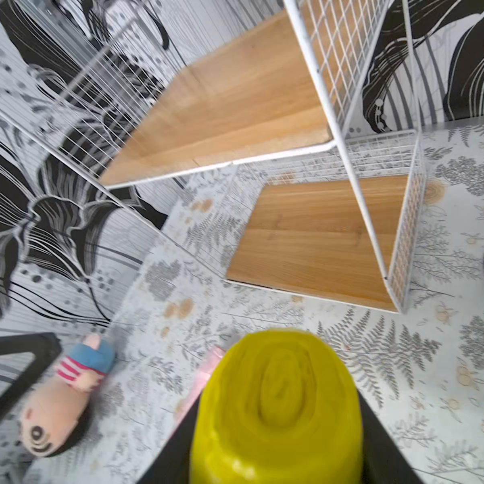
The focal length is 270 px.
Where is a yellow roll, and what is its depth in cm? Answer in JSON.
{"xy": [279, 416], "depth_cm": 6.9}
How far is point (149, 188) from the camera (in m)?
0.719
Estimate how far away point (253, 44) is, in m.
0.263
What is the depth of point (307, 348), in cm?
8.2
